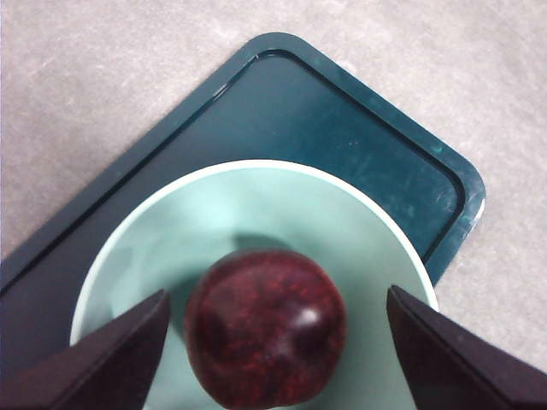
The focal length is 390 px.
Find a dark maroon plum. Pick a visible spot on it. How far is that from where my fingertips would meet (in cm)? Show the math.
Where the fingertips would meet: pixel (283, 298), depth ≈ 12.3 cm
Dark maroon plum: pixel (267, 325), depth ≈ 12.9 cm
Forward = object depth − fingertip depth = 12.9 − 12.3 = 0.6 cm
Right of the fingertips ≈ -0.5 cm
Down from the fingertips ≈ 1.0 cm
Distance = √(forward² + right² + down²) = √(0.6² + (-0.5)² + 1.0²) = 1.3 cm
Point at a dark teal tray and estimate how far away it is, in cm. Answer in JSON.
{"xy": [342, 128], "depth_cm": 22.4}
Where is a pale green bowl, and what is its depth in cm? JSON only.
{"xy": [257, 201], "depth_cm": 17.1}
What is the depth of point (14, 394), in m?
0.07
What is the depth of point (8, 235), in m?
0.19
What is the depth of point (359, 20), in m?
0.26
